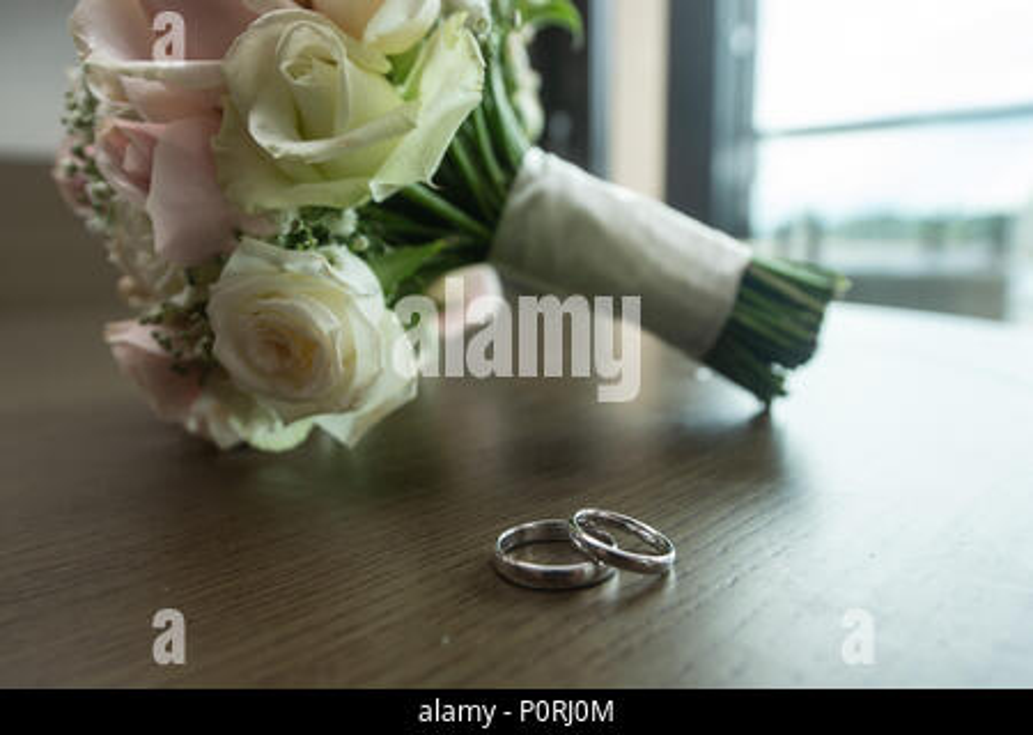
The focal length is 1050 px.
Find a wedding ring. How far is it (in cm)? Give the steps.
Position in the image: (545, 573)
Edges: (496, 545), (609, 577)
Span in the image = √((609 − 496)² + (577 − 545)²) = 117 px
Physical span ≈ 2.5 cm
Distance from the camera = focal length × physical span ÷ span in the image = 1050 × 2.5 ÷ 117 = 22.4 cm
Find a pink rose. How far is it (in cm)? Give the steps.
Position in the image: (171, 184)
Edges: (127, 120), (219, 253)
Span in the image = √((219 − 127)² + (253 − 120)²) = 162 px
Physical span ≈ 4.0 cm
Distance from the camera = focal length × physical span ÷ span in the image = 1050 × 4.0 ÷ 162 = 25.9 cm
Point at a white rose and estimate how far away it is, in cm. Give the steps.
Position in the image: (338, 113)
Edges: (216, 138), (483, 86)
Span in the image = √((483 − 216)² + (138 − 86)²) = 272 px
Physical span ≈ 6.4 cm
Distance from the camera = focal length × physical span ÷ span in the image = 1050 × 6.4 ÷ 272 = 24.7 cm
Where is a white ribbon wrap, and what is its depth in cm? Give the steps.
Position in the image: (618, 251)
Edges: (508, 203), (733, 302)
Span in the image = √((733 − 508)² + (302 − 203)²) = 246 px
Physical span ≈ 8.1 cm
Distance from the camera = focal length × physical span ÷ span in the image = 1050 × 8.1 ÷ 246 = 34.6 cm
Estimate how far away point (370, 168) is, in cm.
25.2
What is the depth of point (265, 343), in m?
0.26
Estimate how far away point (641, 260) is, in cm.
34.9
